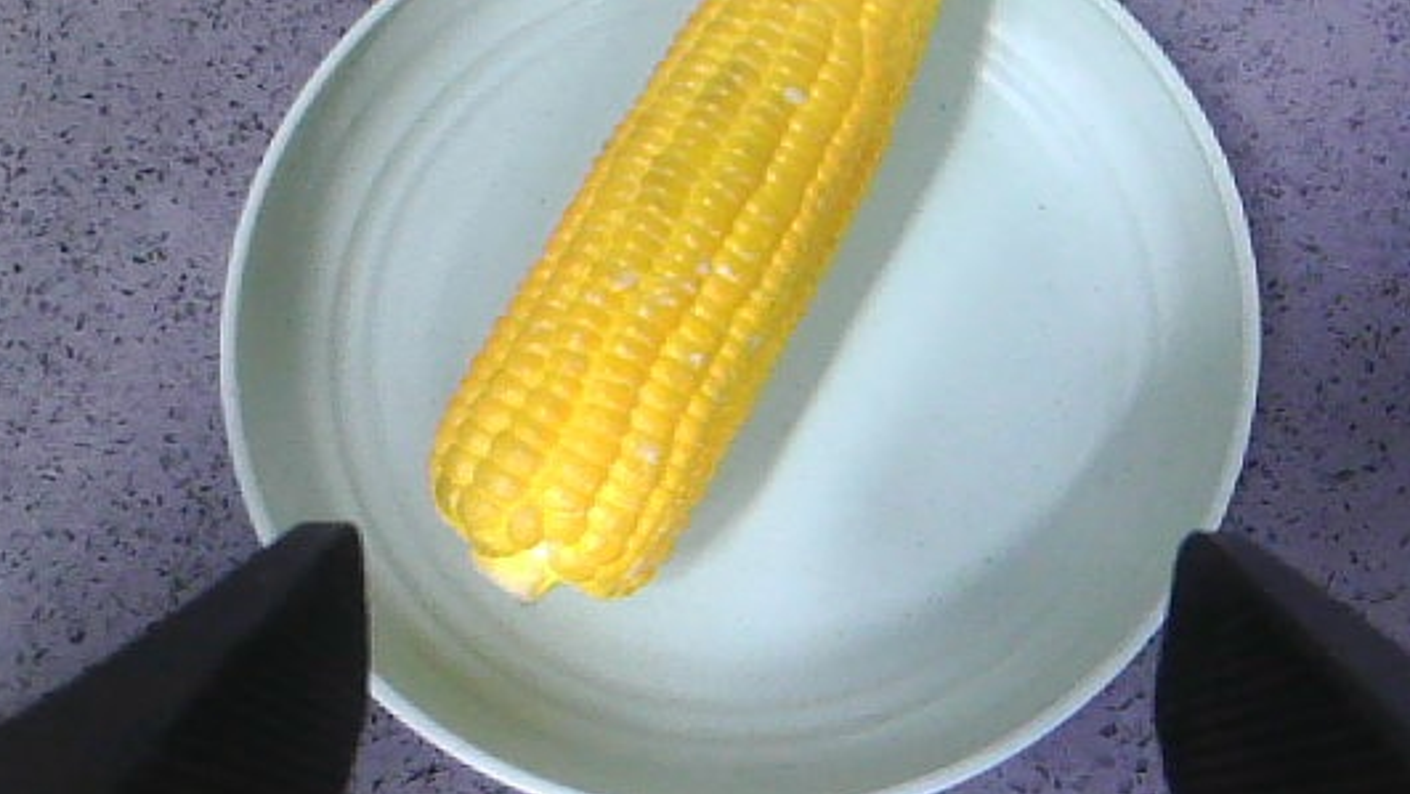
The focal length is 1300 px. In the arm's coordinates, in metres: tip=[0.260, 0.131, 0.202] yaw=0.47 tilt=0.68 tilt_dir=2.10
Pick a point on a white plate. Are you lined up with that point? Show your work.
White plate: at (920, 564)
Spot straight below the gripper: (783, 664)
Gap right in the picture ≈ 0.026 m
Gap up in the picture ≈ 0.020 m
Picture right, in the arm's axes = (cos(yaw), sin(yaw)) = (cos(0.47), sin(0.47)) = (0.892, 0.453)
Picture up, in the arm's axes = (-sin(yaw), cos(yaw)) = (-0.453, 0.892)
Move = gap right · picture right + gap up · picture up = 0.026 · (0.892, 0.453) + 0.020 · (-0.453, 0.892) = (0.014, 0.030) m
Target = tip + move = (0.260, 0.131) + (0.014, 0.030) = (0.274, 0.161) m
Length of the move = √(0.014² + 0.030²) = 0.033 m
Lined up (within 0.02 m)? 0.033 ≥ 0.02, so no
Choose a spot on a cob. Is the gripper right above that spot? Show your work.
Cob: at (596, 415)
Spot straight below the gripper: (783, 664)
Gap right in the picture ≈ -0.031 m
Gap up in the picture ≈ 0.038 m
Picture right, in the arm's axes = (cos(yaw), sin(yaw)) = (cos(0.47), sin(0.47)) = (0.892, 0.453)
Picture up, in the arm's axes = (-sin(yaw), cos(yaw)) = (-0.453, 0.892)
Move = gap right · picture right + gap up · picture up = -0.031 · (0.892, 0.453) + 0.038 · (-0.453, 0.892) = (-0.045, 0.020) m
Target = tip + move = (0.260, 0.131) + (-0.045, 0.020) = (0.215, 0.151) m
Length of the move = √((-0.045)² + 0.020²) = 0.049 m
Lined up (within 0.02 m)? 0.049 ≥ 0.02, so no
